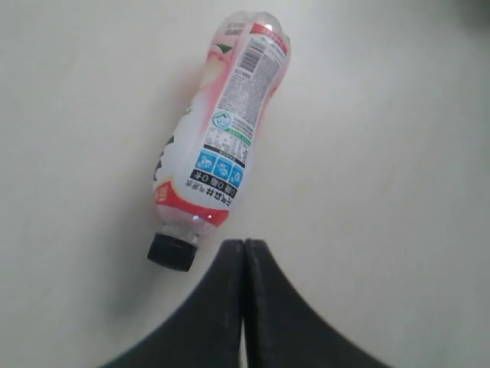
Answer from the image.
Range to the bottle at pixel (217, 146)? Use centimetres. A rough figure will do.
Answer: ~25 cm
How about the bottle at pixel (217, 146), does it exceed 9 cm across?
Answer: No
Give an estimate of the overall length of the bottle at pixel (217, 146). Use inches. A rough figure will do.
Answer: ~8 in
